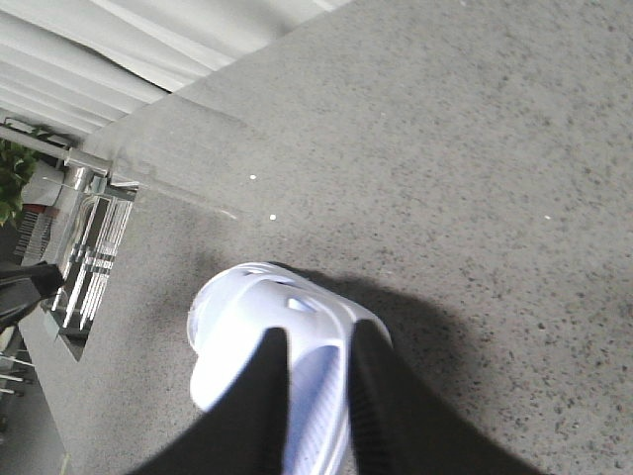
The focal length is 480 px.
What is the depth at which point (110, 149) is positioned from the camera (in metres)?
1.225

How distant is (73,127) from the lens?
1.480 metres

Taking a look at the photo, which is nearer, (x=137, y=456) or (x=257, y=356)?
(x=257, y=356)

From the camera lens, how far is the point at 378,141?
39.5 cm

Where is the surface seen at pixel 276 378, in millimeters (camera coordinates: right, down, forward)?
(-8, 27, 87)

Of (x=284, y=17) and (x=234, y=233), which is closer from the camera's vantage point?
(x=234, y=233)

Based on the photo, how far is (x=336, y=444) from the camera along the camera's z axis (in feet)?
0.713

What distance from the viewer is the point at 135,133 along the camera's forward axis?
106.3cm

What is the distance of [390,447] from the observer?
2.61 inches

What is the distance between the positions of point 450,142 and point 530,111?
0.057 m

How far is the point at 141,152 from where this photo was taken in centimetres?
97.1

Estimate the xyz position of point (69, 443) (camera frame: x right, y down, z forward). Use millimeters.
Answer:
(-385, 332, 750)

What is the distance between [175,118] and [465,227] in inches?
27.25

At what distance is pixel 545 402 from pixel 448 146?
0.564ft

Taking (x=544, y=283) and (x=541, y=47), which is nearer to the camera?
(x=544, y=283)

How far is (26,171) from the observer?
1.485m

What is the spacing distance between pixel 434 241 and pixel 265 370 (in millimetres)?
242
